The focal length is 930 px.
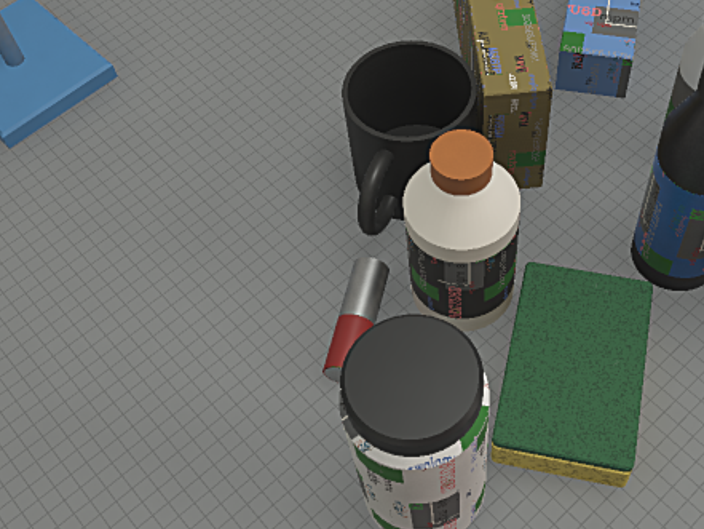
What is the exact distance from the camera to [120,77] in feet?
2.14

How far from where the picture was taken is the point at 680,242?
1.578 ft

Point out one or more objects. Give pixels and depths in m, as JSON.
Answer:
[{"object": "bottle", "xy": [703, 171], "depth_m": 0.432}]

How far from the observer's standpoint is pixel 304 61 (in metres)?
0.65

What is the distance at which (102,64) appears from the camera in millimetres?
640

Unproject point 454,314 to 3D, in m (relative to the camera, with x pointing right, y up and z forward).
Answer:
(0.056, -0.027, 0.506)

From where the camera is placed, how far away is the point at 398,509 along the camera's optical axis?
0.41 m

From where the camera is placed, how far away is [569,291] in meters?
0.49

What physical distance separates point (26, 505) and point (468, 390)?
0.857 ft

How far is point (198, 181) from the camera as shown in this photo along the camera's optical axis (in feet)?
1.96

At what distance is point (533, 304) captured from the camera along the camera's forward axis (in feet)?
1.62

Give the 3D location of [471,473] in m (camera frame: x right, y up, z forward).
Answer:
(0.052, -0.090, 0.400)
